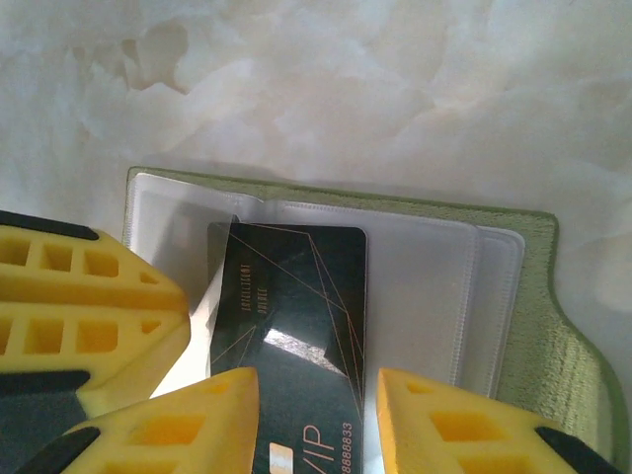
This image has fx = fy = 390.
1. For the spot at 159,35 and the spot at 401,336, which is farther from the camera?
The spot at 159,35.
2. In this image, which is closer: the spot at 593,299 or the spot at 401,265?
The spot at 593,299.
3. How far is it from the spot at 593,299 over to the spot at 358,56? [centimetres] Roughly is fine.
9 centimetres.
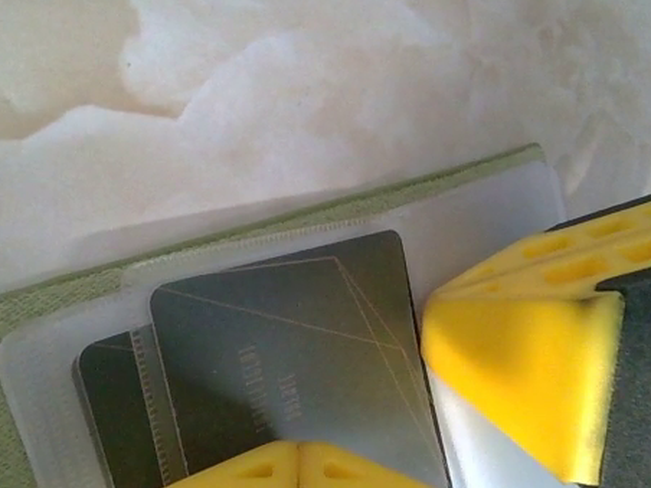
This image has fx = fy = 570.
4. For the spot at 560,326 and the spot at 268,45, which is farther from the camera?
The spot at 268,45.
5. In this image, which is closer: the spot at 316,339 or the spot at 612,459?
The spot at 612,459.
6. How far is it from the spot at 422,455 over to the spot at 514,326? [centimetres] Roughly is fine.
5 centimetres.
